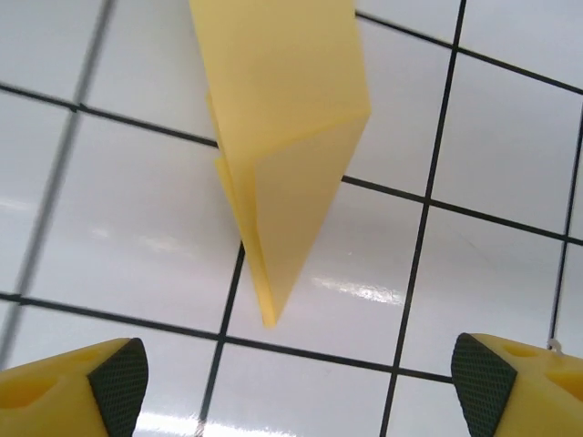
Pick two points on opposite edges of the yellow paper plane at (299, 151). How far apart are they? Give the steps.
Real size ≈ 8.2 cm
Endpoints: (216, 166), (358, 142)
Apparent size = √((358 − 216)² + (166 − 142)²) = 144 px
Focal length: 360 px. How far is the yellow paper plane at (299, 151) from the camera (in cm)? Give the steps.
Distance from the camera = focal length × real size ÷ apparent size = 360 × 8.2 ÷ 144 = 20.5 cm
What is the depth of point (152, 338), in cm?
18.3
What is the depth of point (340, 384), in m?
0.198
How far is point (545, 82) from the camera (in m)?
0.235
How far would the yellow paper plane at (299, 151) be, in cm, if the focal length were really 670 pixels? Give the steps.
Distance from the camera = focal length × real size ÷ apparent size = 670 × 8.2 ÷ 144 = 38.2 cm
